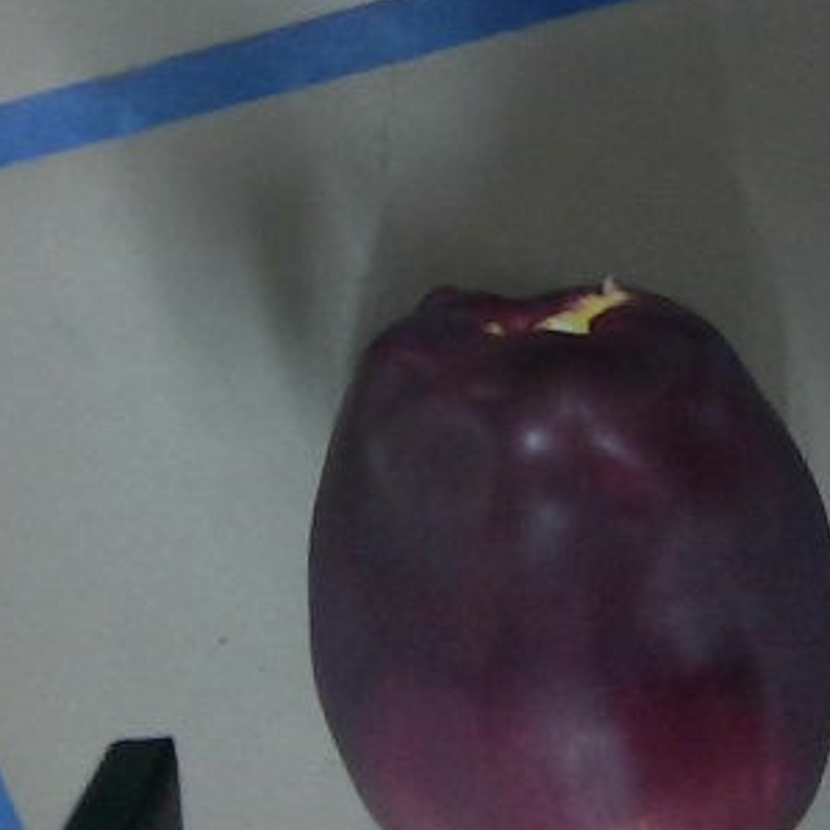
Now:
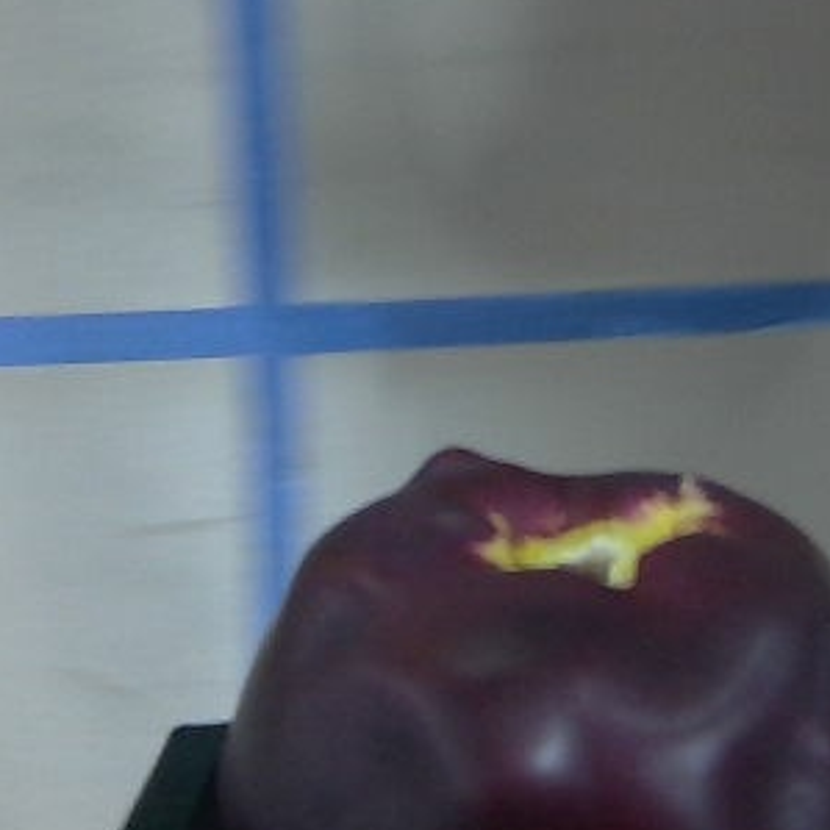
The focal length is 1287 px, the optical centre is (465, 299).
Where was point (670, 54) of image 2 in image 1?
out of view
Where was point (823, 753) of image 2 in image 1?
moved
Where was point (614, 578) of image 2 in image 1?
moved
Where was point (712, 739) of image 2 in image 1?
moved
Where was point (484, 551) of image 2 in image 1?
moved
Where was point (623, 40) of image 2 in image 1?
out of view
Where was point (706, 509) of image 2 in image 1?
moved
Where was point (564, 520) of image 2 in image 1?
moved
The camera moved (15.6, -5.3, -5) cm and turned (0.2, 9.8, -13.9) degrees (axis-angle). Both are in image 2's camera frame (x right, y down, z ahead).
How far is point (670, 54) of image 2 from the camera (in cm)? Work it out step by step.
In image 1: out of view, so can't triangulate
Depth ≈ 23.8 cm
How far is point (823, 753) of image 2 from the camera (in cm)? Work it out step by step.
In image 1: it moved, so can't triangulate
Depth ≈ 14.7 cm
